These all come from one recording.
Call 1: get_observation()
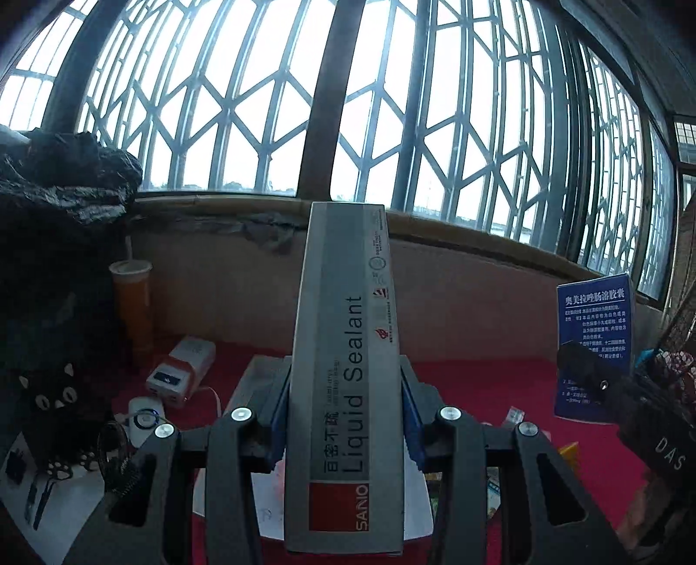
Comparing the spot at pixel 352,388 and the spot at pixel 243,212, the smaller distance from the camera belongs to the spot at pixel 352,388.
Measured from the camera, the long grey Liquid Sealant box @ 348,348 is 102 millimeters away.
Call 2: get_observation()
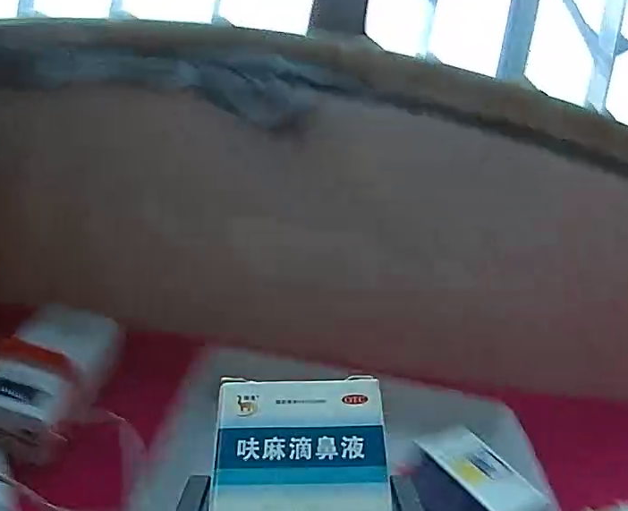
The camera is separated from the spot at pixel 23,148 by 451 millimeters.
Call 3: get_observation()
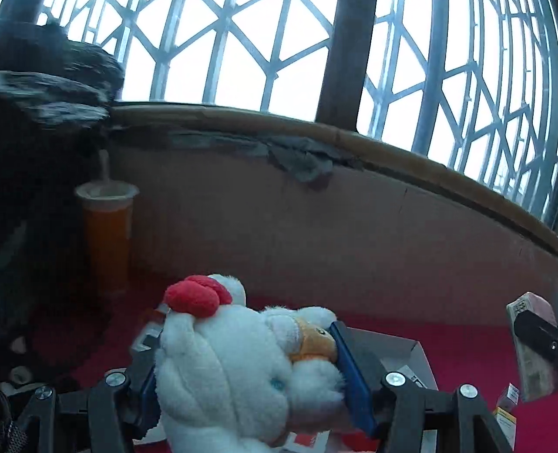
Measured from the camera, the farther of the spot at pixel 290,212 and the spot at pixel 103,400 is the spot at pixel 290,212.
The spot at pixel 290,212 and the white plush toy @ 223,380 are 347 millimeters apart.
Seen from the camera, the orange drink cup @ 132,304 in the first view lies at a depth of 365 millimeters.
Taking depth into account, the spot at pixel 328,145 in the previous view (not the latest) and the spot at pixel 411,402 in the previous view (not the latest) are 230 millimeters apart.
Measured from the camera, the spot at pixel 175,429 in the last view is 60 millimeters away.
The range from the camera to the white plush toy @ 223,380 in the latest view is 69 millimeters.
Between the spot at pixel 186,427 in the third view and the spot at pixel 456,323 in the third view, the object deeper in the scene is the spot at pixel 456,323 in the third view.
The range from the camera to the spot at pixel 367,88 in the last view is 551 millimeters.
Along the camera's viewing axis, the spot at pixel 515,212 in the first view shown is 754 millimeters out.
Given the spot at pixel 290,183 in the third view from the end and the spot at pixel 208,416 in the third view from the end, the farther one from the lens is the spot at pixel 290,183 in the third view from the end.
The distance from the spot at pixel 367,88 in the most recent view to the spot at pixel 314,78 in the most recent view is 128 millimeters.
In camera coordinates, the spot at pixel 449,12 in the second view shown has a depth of 661 millimeters.
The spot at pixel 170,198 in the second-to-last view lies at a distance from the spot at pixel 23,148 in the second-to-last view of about 149 millimeters.
